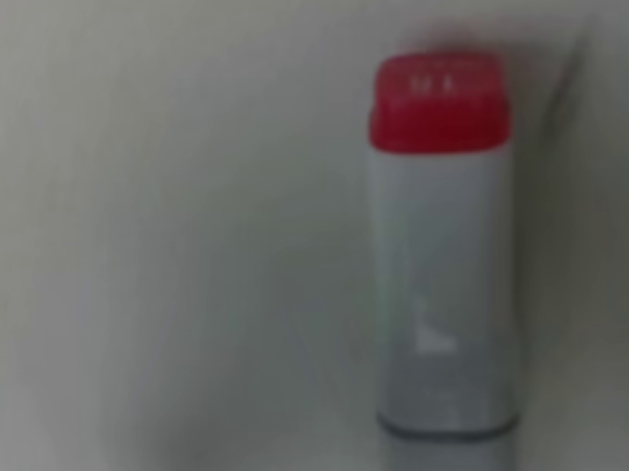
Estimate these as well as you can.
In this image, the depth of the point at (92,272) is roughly 0.12 metres.
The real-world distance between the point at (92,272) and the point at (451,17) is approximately 0.05 metres.
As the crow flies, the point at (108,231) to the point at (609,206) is 0.06 metres.
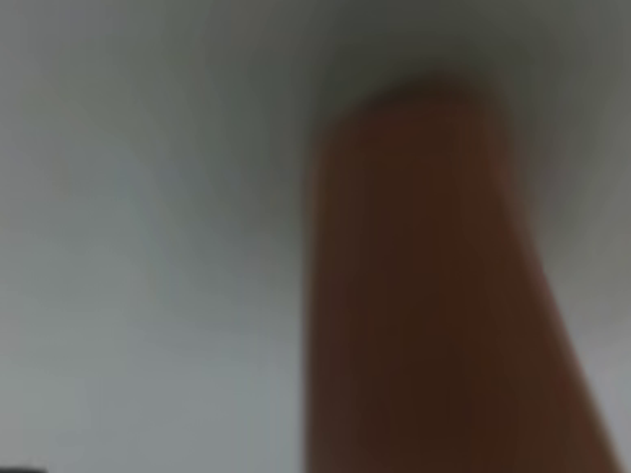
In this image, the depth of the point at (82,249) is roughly 0.15 metres.
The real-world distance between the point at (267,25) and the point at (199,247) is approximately 0.04 metres.
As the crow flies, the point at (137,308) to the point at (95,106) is 0.03 metres.
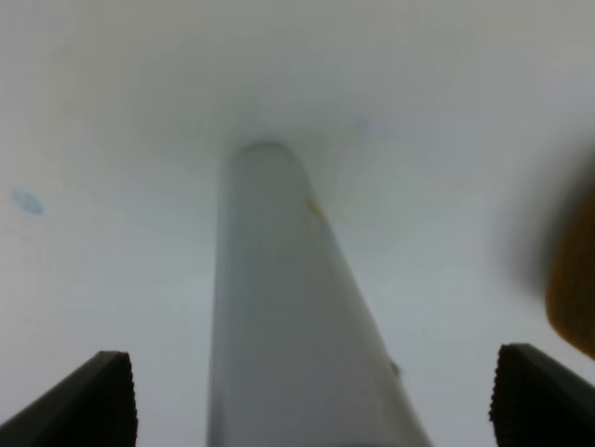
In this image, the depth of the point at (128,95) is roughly 0.19 metres.
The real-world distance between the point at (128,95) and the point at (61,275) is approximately 0.07 metres.
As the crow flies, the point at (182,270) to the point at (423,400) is 0.12 metres.
